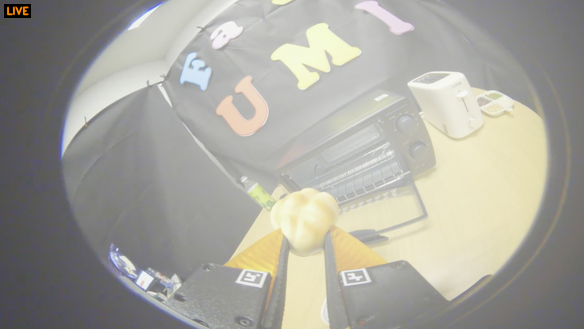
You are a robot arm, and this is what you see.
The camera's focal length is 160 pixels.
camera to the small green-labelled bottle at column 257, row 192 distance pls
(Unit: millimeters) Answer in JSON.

{"estimate_mm": 605}

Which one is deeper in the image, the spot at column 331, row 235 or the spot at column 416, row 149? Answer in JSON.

{"estimate": "spot at column 416, row 149"}

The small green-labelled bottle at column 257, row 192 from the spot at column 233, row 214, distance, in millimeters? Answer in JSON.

{"estimate_mm": 405}

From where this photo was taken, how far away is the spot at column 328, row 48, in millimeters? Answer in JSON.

{"estimate_mm": 538}

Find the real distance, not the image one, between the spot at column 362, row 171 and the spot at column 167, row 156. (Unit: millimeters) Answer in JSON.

{"estimate_mm": 987}

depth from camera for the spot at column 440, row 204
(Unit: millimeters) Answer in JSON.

{"estimate_mm": 190}

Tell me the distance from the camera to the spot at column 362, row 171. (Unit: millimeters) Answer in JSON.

{"estimate_mm": 395}

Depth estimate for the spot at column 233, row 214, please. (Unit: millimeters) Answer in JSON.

{"estimate_mm": 872}

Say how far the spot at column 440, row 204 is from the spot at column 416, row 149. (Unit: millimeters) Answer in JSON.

{"estimate_mm": 130}

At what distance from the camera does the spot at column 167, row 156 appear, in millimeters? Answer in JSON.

{"estimate_mm": 751}

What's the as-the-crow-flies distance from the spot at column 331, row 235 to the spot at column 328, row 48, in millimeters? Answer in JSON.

{"estimate_mm": 795}

